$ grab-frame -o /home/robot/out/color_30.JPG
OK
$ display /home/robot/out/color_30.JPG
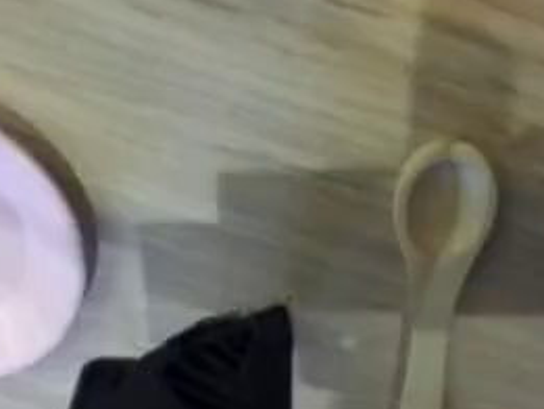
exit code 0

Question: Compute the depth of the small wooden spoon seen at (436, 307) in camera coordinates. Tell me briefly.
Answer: I'd say 8.0 inches.

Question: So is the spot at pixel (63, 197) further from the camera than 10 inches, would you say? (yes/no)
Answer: no

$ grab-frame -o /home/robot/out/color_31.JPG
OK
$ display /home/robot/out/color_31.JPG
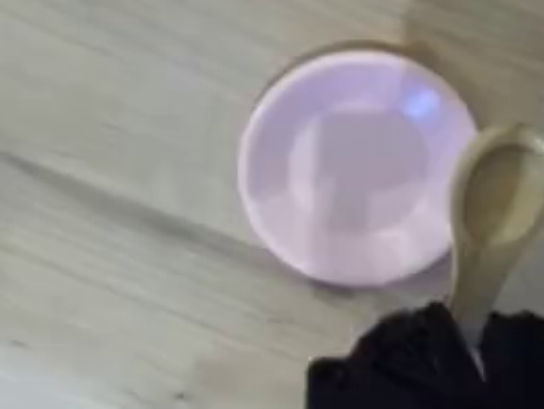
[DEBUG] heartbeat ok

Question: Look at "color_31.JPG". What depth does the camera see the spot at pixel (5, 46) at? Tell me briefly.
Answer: It's roughly 10.1 inches from the lens.

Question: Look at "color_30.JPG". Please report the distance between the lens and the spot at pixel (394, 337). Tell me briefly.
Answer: Roughly 8.2 inches.

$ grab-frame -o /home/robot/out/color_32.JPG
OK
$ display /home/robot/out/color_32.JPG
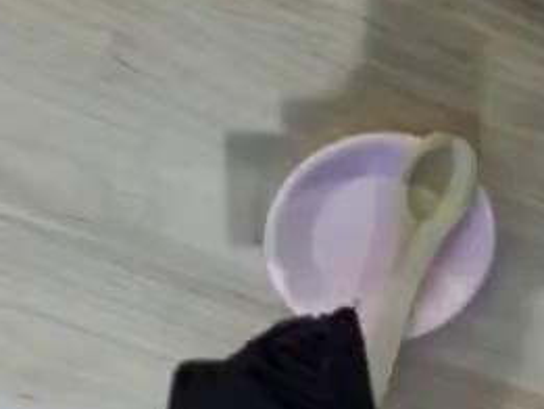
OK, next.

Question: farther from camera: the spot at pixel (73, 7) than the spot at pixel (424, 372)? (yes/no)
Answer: no

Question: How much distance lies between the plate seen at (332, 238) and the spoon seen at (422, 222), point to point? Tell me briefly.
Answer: Around 1.3 inches, point to point.

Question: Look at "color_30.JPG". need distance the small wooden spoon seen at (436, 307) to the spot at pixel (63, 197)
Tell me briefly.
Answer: About 4.0 inches.

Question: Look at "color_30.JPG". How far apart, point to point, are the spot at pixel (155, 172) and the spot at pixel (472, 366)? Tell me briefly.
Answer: Approximately 4.1 inches.

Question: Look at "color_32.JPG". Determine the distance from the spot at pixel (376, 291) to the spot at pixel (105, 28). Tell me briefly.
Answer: That's roughly 5.1 inches.

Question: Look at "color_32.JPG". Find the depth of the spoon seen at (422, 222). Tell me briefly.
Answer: Close to 10.1 inches.

